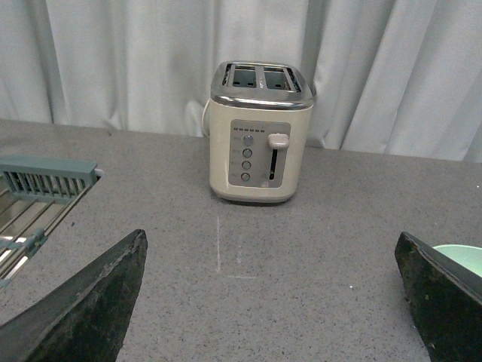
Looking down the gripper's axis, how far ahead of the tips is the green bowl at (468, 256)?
19.6 centimeters along the approach axis.
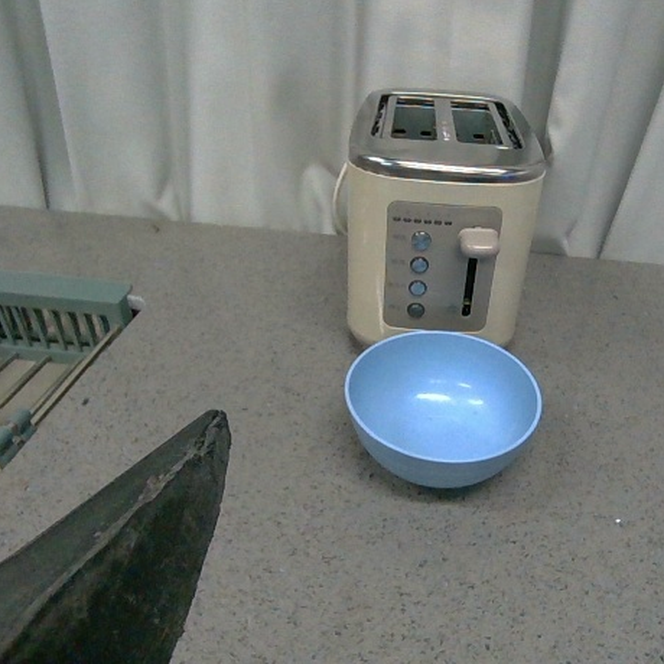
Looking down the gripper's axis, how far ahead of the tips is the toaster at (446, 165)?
33.6 centimeters along the approach axis.
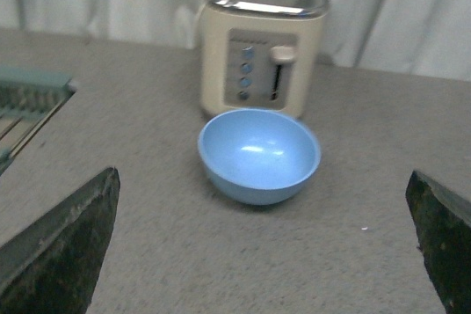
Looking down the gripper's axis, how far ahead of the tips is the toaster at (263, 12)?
33.3 centimeters along the approach axis.
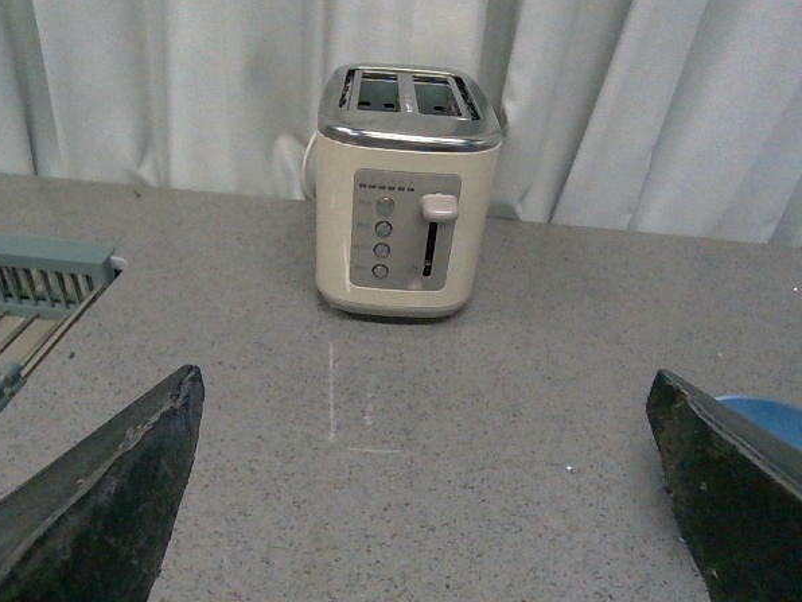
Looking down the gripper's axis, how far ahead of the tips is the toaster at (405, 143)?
32.9 centimeters along the approach axis.
